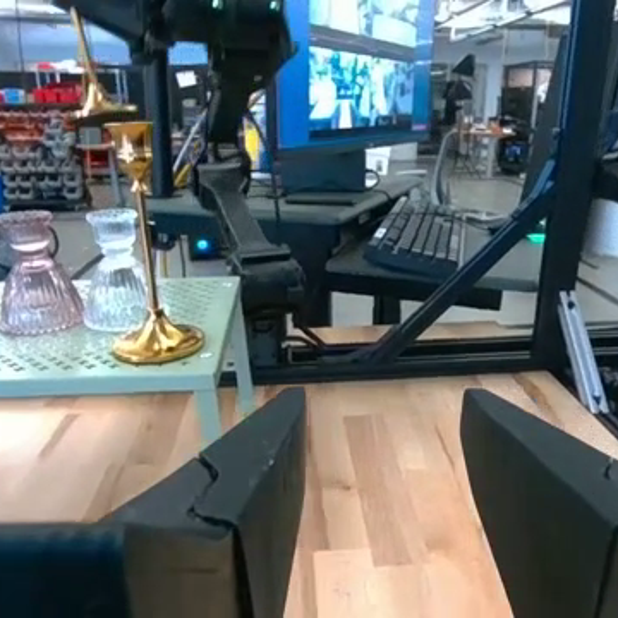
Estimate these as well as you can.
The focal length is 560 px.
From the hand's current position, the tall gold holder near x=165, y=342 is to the left.
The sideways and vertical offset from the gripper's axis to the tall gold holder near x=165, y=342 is 13.4 centimeters left and 10.0 centimeters down.
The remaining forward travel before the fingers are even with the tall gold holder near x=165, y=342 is 27.2 centimeters.
